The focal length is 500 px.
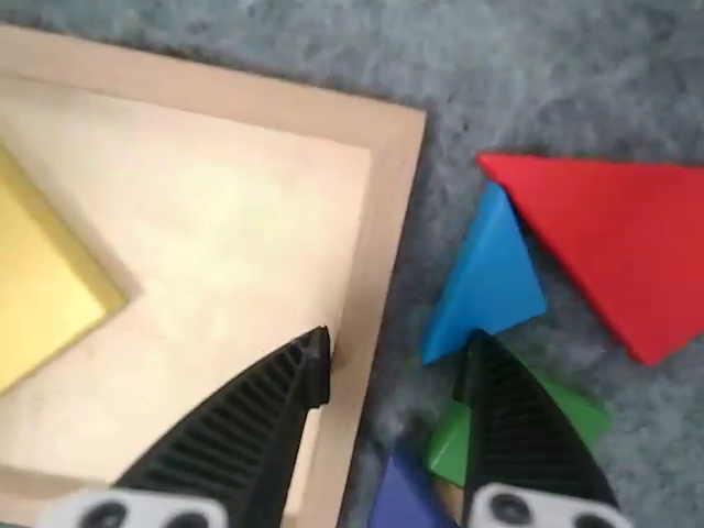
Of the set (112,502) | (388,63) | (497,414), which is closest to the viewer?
(112,502)

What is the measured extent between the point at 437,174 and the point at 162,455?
0.085 meters

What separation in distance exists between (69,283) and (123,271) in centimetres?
1.3

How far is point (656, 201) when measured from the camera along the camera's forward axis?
117mm

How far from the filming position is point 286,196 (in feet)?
0.411

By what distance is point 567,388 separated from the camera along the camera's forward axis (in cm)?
13.3

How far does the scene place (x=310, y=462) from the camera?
139 mm

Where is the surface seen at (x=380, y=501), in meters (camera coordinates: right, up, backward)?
(0.009, -0.065, -0.134)

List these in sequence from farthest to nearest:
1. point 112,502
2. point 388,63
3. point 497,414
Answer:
1. point 388,63
2. point 497,414
3. point 112,502

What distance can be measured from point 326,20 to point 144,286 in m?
0.081

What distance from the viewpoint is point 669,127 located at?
0.117 m

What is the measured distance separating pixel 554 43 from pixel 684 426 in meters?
0.106

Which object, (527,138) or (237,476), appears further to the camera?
(527,138)

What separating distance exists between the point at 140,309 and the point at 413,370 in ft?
0.246

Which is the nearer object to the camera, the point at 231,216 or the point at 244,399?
the point at 244,399

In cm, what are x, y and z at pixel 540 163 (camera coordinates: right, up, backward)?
(4.5, 2.2, -11.6)

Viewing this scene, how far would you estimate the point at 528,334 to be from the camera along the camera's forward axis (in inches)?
5.20

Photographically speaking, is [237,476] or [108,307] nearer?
[237,476]

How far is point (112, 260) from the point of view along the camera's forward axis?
131 millimetres

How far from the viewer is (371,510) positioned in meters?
0.141

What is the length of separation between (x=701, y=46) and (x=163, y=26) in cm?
12.3

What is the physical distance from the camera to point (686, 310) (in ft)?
0.402

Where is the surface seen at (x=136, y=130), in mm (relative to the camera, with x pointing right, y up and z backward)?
(-51, 31, -123)
